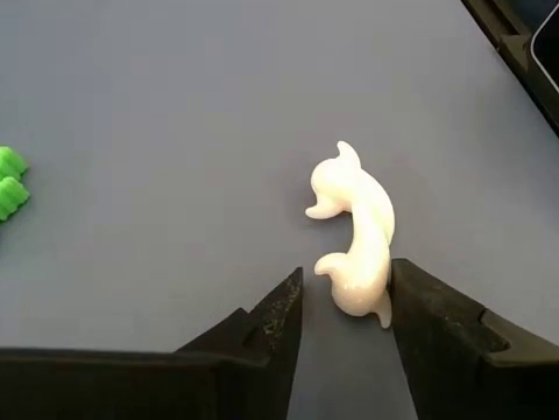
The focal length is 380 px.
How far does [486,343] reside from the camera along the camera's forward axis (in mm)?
58

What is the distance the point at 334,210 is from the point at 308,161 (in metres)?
0.024

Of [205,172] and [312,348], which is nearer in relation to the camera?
[312,348]

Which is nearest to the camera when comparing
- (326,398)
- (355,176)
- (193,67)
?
(326,398)

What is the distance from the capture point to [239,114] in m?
0.139

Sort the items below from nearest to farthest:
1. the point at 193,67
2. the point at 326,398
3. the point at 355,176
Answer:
the point at 326,398
the point at 355,176
the point at 193,67

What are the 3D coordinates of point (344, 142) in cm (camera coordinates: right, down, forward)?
(2.2, -2.2, 12.4)

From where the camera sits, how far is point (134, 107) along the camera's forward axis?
14.0cm

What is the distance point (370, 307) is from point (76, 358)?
77 millimetres

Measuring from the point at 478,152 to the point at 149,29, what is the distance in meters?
0.141

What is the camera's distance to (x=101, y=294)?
107 millimetres

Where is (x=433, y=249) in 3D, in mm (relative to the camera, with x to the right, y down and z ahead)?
(48, 12, 114)

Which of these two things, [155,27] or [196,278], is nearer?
[196,278]

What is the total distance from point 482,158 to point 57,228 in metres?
0.143

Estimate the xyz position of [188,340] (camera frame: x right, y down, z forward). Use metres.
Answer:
(-0.024, 0.034, 0.101)

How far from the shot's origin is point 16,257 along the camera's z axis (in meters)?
0.112

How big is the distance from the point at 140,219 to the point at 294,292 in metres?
0.058

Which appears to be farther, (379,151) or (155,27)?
(155,27)

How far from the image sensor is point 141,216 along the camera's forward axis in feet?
0.389

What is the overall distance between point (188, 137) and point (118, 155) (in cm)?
2.4

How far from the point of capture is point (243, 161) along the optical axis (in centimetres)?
12.9

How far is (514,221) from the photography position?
11.9 centimetres

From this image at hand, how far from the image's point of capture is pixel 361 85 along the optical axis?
14.8cm
